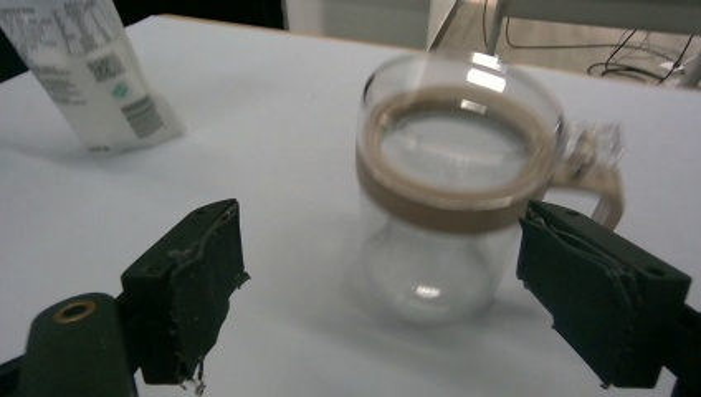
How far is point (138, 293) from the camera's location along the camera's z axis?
0.213ft

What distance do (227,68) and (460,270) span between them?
337 millimetres

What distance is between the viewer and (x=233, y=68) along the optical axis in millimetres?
401

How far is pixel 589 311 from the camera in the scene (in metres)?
0.072

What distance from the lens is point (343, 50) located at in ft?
1.387

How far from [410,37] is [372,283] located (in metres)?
1.663

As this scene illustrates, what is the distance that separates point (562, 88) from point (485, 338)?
0.274m

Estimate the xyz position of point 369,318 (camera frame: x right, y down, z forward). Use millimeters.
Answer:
(11, 64, 192)

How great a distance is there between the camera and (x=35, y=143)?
0.318 meters

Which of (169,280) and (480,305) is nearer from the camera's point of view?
(169,280)

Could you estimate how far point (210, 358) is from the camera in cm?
18.2

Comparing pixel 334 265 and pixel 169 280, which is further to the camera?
pixel 334 265

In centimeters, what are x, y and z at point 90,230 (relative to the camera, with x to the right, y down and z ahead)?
(-17.7, 2.1, 24.4)

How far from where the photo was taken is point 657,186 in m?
0.247

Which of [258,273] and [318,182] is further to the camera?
[318,182]

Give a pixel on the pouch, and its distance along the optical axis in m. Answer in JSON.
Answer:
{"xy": [90, 75], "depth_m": 0.248}

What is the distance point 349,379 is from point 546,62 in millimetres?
1963

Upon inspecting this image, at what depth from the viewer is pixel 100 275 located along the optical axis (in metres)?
0.219

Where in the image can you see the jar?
[450, 207]
